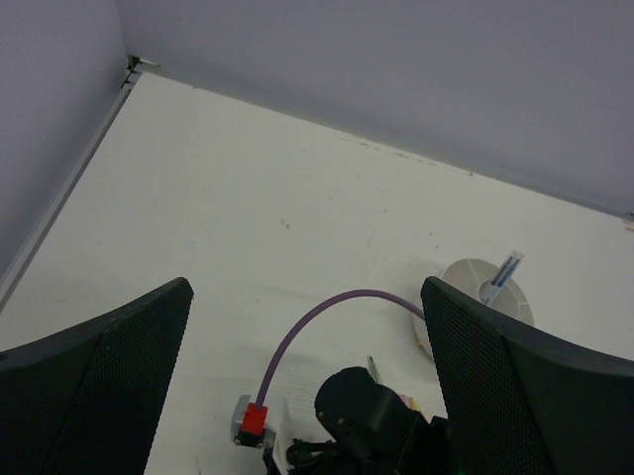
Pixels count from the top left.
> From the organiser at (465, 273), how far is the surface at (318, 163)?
About 31.5 centimeters, straight-line.
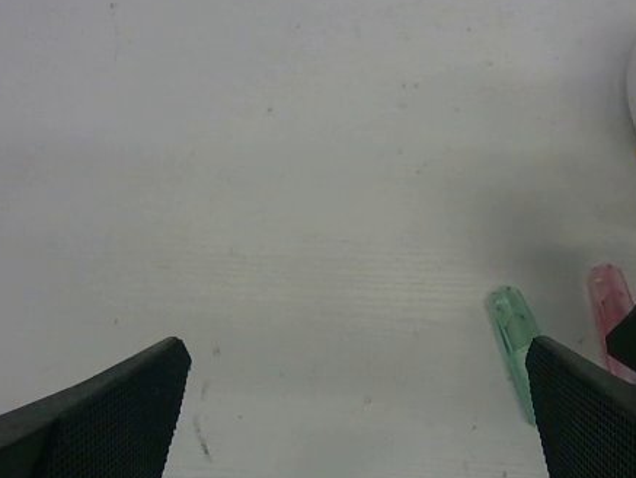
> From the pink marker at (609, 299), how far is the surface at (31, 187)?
About 35.8 centimeters, straight-line.
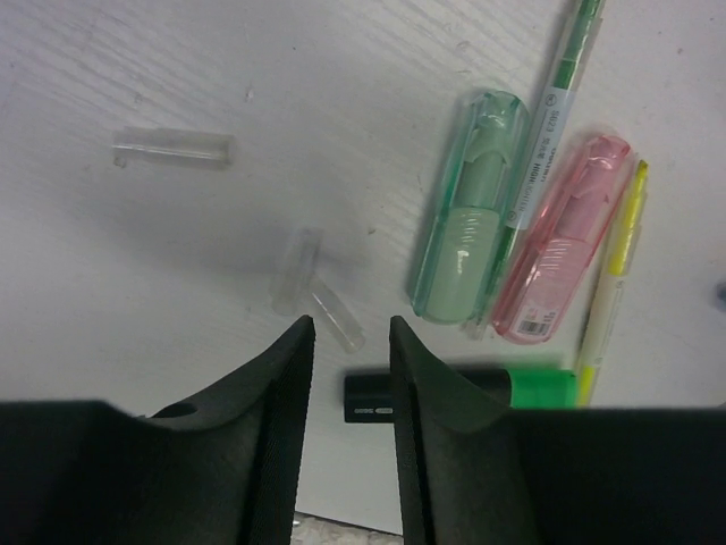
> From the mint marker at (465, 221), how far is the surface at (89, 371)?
About 16.1 centimeters, straight-line.
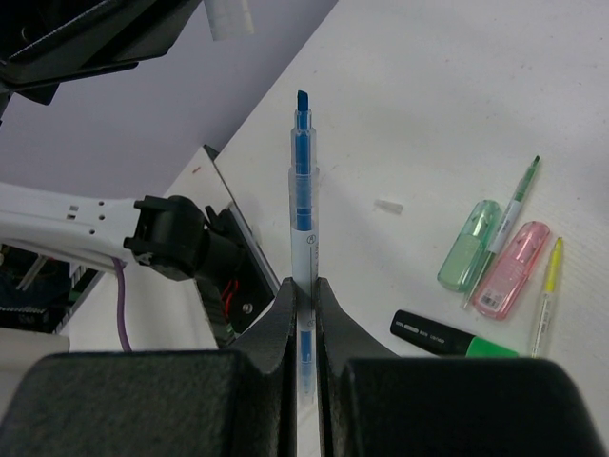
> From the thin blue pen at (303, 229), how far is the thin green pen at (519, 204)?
About 25.7 centimeters, straight-line.
